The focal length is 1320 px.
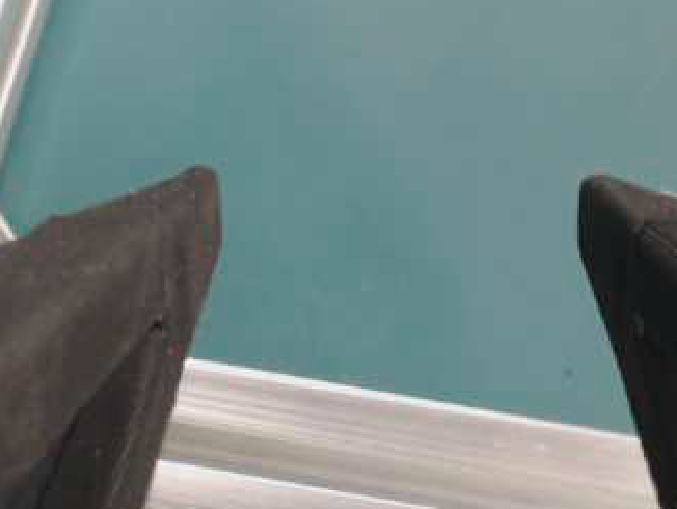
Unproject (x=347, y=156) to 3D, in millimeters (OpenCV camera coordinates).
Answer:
(2, -21, 284)

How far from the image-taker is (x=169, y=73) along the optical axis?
11.37 inches

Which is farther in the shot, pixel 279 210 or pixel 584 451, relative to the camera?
pixel 279 210

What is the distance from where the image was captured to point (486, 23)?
295mm

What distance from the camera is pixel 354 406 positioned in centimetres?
23.6

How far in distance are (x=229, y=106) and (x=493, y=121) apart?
58 mm

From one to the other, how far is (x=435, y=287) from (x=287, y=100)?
0.173 ft

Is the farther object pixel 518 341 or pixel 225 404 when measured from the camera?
pixel 518 341

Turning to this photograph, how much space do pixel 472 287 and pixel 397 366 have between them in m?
0.023

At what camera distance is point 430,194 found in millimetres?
281

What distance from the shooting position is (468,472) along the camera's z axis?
0.770 feet

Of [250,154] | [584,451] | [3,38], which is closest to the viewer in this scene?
[584,451]

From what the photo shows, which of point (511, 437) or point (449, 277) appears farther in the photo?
point (449, 277)

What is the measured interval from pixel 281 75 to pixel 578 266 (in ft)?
0.251

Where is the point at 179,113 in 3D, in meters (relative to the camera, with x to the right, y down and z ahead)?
(-0.034, -0.031, 0.286)

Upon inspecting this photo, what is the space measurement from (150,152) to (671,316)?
0.174m

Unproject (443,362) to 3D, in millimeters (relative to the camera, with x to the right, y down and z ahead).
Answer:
(21, 22, 269)

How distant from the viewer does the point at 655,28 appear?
295 mm

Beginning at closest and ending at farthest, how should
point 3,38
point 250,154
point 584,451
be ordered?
point 584,451 → point 3,38 → point 250,154

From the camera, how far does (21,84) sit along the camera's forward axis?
27.8cm

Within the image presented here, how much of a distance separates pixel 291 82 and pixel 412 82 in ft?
0.087

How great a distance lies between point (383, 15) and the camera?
0.295 m

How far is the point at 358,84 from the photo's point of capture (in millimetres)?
289
